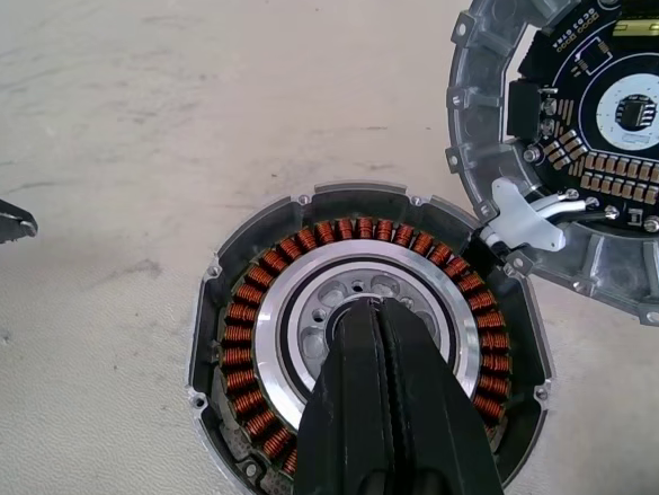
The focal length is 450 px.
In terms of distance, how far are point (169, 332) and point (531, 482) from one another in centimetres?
11.6

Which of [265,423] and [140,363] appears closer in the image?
[265,423]

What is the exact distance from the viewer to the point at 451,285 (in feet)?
0.416

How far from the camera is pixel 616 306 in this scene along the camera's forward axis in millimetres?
106

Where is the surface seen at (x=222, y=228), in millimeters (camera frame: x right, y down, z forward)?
(-39, -7, 162)

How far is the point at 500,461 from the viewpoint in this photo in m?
0.106

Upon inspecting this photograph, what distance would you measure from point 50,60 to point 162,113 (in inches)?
2.75

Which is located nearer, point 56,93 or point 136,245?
point 136,245

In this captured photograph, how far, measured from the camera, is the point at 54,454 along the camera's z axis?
0.400 ft

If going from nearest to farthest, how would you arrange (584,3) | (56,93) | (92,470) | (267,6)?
1. (584,3)
2. (92,470)
3. (56,93)
4. (267,6)

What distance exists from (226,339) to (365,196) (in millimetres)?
61

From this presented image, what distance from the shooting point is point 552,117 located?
108mm

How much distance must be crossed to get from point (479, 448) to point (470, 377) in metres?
0.056

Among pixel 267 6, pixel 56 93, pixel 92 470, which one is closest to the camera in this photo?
pixel 92 470

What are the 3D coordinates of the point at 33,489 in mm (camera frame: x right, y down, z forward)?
(-79, 65, 117)

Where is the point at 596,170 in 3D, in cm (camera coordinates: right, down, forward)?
(6.3, -1.8, 10.4)

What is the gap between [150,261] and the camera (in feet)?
0.506

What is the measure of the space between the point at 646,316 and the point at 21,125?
229 mm

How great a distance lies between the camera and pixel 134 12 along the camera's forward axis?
0.231m

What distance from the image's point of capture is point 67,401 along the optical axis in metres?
0.129

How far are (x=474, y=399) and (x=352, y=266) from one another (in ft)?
0.157

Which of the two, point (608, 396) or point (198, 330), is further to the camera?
point (608, 396)

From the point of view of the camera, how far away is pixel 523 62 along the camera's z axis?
4.28 inches
